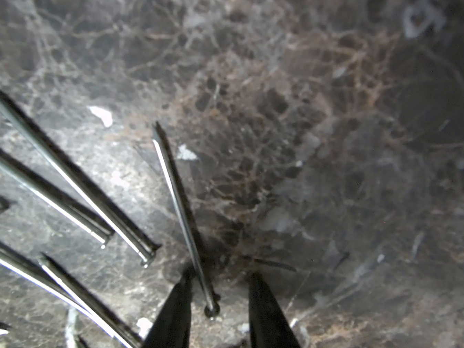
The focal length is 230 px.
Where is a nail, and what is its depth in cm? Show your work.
Position in the image: (212, 308)
Endpoints: (155, 124), (214, 316)
Size in the image = sqrt((214 - 155)^2 + (316 - 124)^2) = 201 px
Real size ≈ 7.9 cm
Depth = focal length * real size / size in the image = 230 * 7.9 / 201 = 9.0 cm
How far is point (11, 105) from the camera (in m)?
0.07
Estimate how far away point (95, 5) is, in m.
0.06
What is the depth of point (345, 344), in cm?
10.4
